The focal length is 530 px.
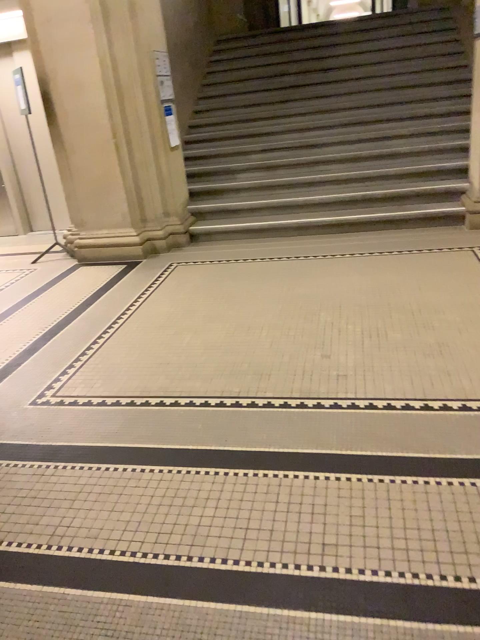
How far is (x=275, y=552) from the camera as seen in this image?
5.67ft

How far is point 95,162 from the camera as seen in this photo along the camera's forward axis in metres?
4.99

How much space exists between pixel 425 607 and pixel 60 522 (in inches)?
50.3

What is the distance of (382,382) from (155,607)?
4.90 feet

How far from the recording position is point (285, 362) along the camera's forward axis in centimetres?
292

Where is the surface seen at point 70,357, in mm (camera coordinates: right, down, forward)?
(-1043, 275, 3275)

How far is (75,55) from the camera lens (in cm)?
461

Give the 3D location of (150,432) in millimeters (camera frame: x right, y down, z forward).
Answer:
(-410, 551, 2447)

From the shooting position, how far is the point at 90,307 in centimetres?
407

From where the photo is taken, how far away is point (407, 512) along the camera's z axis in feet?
5.98

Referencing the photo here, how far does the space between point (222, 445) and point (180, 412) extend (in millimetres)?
355

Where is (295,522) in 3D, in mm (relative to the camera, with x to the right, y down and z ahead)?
(195, 726, 1839)

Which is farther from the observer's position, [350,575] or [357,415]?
[357,415]

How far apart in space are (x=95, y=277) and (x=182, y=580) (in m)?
3.52

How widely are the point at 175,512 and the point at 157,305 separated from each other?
2.20m

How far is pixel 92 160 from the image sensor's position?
196 inches

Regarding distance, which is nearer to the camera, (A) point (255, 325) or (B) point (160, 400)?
(B) point (160, 400)

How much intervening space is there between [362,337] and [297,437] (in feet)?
3.29

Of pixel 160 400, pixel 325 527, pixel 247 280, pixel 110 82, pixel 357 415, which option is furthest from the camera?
pixel 110 82

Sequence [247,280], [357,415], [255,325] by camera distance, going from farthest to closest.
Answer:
1. [247,280]
2. [255,325]
3. [357,415]

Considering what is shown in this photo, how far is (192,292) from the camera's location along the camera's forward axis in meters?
4.13

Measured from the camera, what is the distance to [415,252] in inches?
175

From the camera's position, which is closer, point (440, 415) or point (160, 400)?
point (440, 415)
